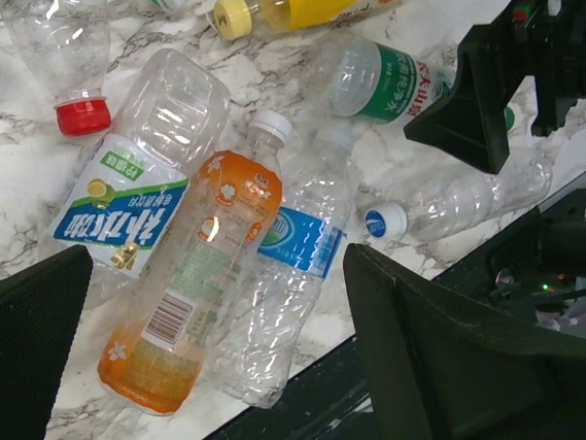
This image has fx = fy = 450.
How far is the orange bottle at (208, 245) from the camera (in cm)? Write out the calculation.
True size ~ 21.5 cm
Edges: (131, 401), (275, 113)
Size in the image = sqrt((275 - 131)**2 + (401 - 113)**2) = 322 px
Depth = focal length * true size / size in the image = 450 * 21.5 / 322 = 30.0 cm
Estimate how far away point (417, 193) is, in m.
0.449
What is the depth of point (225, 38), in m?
0.356
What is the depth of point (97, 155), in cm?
26.6
